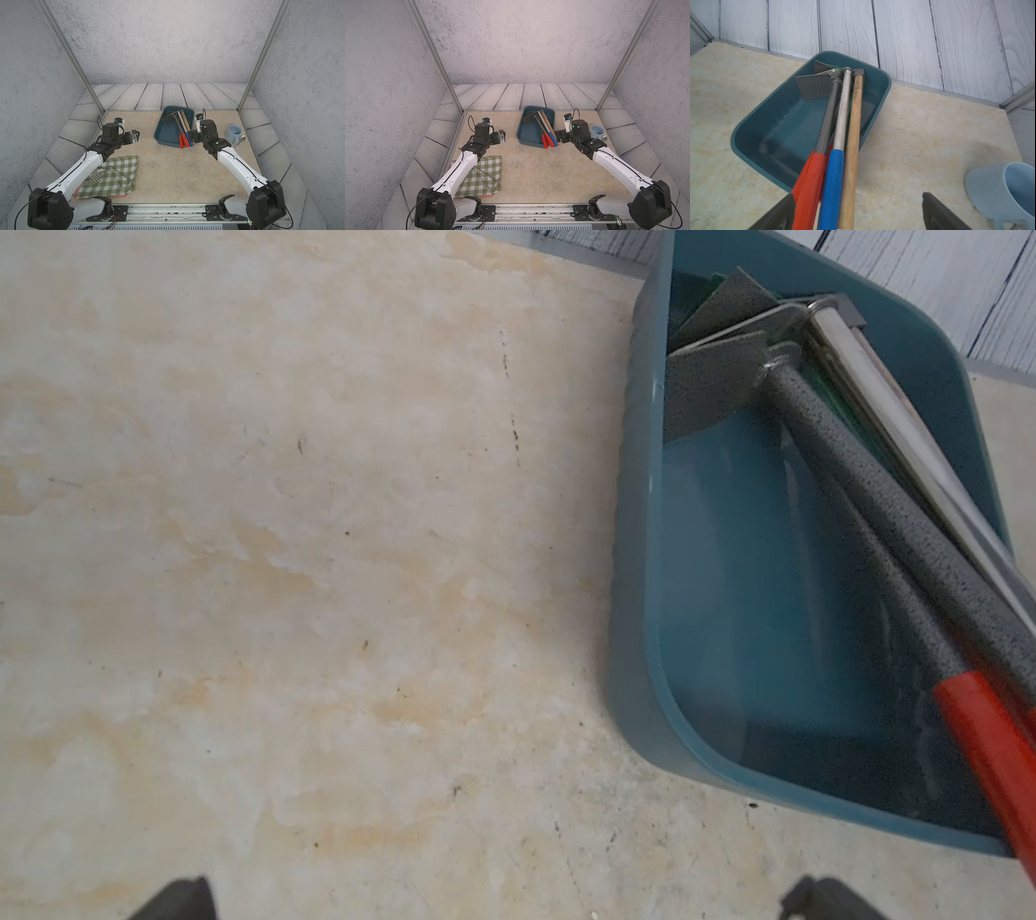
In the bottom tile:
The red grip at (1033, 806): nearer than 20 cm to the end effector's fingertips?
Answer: No.
